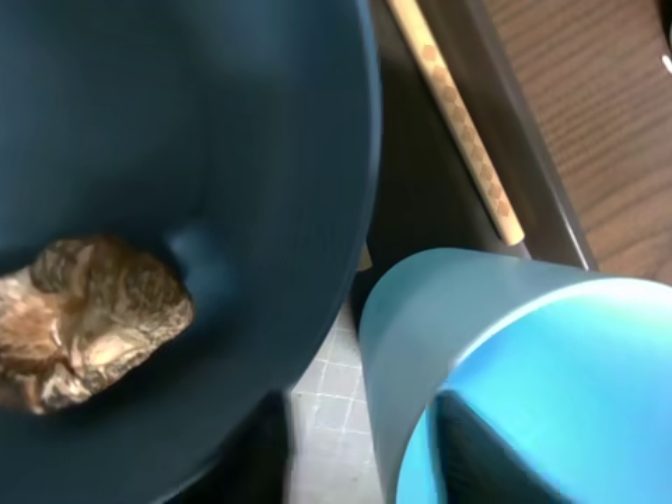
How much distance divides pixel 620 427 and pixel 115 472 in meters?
0.125

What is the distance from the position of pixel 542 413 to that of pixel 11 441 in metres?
0.148

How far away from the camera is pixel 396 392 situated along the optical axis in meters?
0.086

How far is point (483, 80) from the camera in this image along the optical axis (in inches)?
5.87

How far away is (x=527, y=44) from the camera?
152 mm

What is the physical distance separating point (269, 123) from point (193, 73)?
0.029m

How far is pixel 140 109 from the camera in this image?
138 millimetres

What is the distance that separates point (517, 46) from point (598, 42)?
3.1 cm

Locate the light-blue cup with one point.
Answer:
(569, 378)

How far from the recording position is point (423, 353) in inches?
3.28

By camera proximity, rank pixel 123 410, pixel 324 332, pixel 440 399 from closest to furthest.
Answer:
1. pixel 440 399
2. pixel 324 332
3. pixel 123 410

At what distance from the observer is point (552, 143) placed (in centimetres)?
15.9

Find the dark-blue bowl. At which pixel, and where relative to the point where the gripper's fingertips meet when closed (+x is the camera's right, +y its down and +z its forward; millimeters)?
(122, 128), offset (-68, -71, 43)

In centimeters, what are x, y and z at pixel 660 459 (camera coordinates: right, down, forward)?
(7.2, 4.6, 9.6)

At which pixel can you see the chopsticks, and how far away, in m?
(457, 118), 0.147 m

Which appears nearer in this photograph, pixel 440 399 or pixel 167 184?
pixel 440 399

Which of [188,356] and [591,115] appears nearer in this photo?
[188,356]

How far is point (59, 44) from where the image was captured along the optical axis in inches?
5.19

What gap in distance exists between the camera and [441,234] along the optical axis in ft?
0.514

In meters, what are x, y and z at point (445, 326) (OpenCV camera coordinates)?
(0.021, 0.014, 0.084)
